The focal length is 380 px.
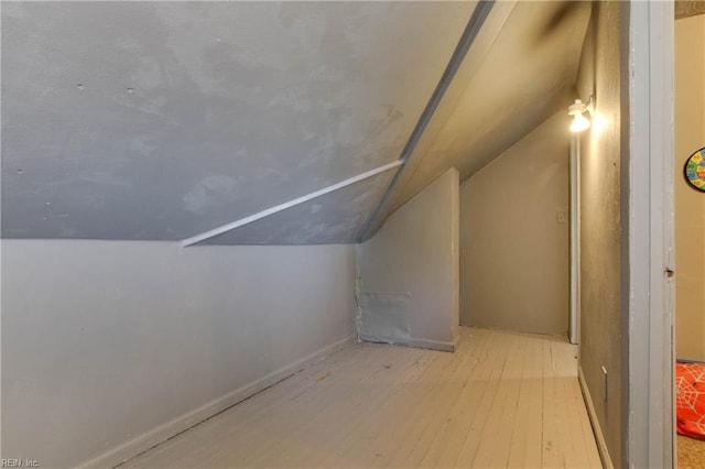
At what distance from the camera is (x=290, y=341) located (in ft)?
8.70

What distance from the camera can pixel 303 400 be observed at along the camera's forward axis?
7.32 feet

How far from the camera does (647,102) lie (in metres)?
1.10

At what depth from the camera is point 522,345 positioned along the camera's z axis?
10.9ft

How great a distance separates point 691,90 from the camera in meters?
2.53

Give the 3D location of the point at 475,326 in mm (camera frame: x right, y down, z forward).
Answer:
(1288, 964, 3979)

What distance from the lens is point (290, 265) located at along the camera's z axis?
2654 millimetres

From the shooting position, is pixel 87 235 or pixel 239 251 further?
pixel 239 251

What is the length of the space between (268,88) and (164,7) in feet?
1.44

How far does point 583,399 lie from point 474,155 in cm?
200

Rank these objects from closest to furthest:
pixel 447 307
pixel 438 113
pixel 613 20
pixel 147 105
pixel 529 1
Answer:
1. pixel 147 105
2. pixel 613 20
3. pixel 529 1
4. pixel 438 113
5. pixel 447 307

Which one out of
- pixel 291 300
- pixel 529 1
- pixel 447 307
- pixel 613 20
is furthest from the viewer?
pixel 447 307

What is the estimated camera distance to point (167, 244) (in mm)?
1787

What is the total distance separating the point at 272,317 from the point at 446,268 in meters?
1.51

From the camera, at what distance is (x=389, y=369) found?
275 centimetres

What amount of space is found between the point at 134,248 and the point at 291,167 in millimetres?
772

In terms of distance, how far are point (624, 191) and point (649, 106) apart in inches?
10.1

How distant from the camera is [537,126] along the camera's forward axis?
11.9ft

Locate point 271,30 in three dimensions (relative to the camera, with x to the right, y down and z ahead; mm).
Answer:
(-234, -591, 1097)

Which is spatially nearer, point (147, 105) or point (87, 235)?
point (147, 105)

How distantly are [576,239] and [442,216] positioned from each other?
1228 millimetres

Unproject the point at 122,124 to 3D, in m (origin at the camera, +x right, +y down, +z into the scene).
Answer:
(-0.67, -0.32, 1.11)
